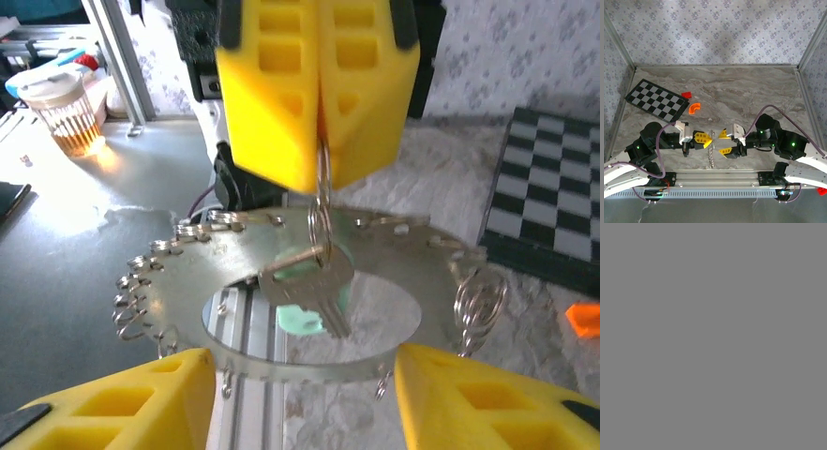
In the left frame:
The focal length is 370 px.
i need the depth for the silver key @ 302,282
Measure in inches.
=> ~4.1 inches
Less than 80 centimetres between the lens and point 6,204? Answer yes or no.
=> Yes
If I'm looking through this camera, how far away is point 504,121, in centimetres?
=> ~75.3 centimetres
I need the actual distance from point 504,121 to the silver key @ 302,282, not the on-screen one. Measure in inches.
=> ~31.8 inches
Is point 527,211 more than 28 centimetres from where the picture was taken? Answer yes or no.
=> Yes
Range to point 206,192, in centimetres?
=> ~55.8 centimetres
